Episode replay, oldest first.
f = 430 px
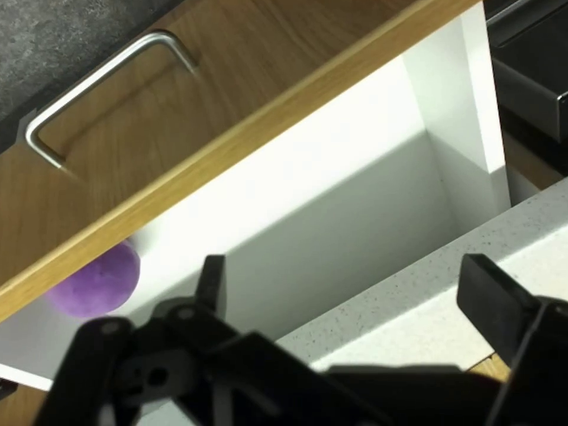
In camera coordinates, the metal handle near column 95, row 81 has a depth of 0.234 meters.
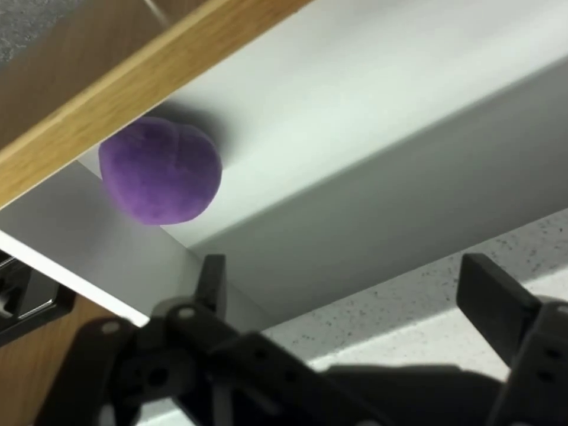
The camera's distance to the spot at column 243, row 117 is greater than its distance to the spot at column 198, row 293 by 0.180 meters.
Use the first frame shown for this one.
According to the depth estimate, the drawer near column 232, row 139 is 0.199 meters from the camera.
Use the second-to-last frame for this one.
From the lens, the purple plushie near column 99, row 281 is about 0.323 meters away.
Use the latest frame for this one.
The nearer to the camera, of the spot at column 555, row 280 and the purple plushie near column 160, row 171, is the spot at column 555, row 280.
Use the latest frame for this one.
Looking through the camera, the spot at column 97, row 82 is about 0.146 meters away.
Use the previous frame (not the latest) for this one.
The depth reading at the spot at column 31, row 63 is 0.900 meters.
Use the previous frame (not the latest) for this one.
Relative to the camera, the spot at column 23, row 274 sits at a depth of 0.212 meters.
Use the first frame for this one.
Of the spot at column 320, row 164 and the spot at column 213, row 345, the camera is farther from the spot at column 320, row 164.
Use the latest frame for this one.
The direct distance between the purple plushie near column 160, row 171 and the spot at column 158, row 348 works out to 0.164 meters.
